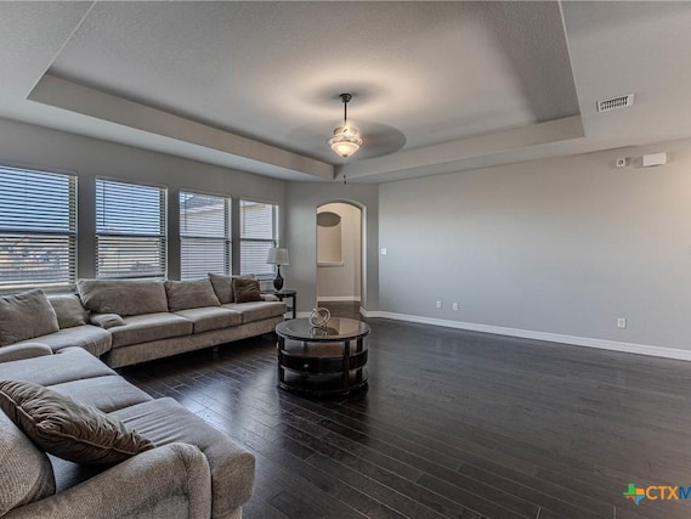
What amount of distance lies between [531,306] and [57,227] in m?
6.28

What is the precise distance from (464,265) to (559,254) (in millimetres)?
1355

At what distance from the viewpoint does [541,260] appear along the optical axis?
203 inches

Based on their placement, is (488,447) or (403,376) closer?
(488,447)

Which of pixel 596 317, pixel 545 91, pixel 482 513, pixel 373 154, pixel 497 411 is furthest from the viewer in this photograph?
pixel 373 154

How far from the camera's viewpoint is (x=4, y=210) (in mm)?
3571

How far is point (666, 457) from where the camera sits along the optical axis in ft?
7.45

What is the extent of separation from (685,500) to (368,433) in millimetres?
1760

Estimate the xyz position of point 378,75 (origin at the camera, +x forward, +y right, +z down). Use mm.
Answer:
(3148, 293, -1652)

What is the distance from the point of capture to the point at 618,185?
4.59m

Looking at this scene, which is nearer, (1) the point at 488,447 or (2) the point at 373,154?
(1) the point at 488,447

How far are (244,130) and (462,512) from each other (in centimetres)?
461

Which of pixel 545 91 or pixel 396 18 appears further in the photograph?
pixel 545 91

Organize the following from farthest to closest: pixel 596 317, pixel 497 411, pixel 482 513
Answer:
pixel 596 317 > pixel 497 411 > pixel 482 513

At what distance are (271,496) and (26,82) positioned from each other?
363 centimetres

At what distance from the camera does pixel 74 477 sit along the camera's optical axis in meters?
1.18

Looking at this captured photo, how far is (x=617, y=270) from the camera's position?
4626mm

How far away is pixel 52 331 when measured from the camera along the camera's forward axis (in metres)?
3.25

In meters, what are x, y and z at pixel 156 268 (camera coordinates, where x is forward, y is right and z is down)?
(4.89, -2.69, 0.12)

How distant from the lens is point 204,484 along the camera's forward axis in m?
1.28

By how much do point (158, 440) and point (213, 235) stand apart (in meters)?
4.45

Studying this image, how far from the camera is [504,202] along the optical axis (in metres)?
5.44

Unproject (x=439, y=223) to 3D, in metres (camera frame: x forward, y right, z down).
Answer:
(6.11, 1.62, -0.64)
